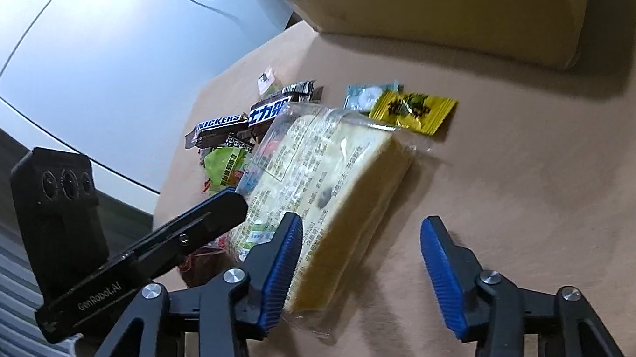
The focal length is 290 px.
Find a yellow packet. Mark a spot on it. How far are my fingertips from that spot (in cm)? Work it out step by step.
Where the fingertips would meet: at (361, 227), depth ≈ 12.9 cm
Yellow packet: at (422, 113), depth ≈ 15.9 cm
Ahead = object depth - fingertip depth = 15.9 - 12.9 = 3.0 cm
Right of the fingertips ≈ 3.5 cm
Down from the fingertips ≈ -5.6 cm
Total distance = sqrt(ahead^2 + right^2 + down^2) = sqrt(3.0^2 + 3.5^2 + (-5.6)^2) = 7.3 cm
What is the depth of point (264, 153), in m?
0.186
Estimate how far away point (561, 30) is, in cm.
9.8
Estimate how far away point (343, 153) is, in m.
0.145
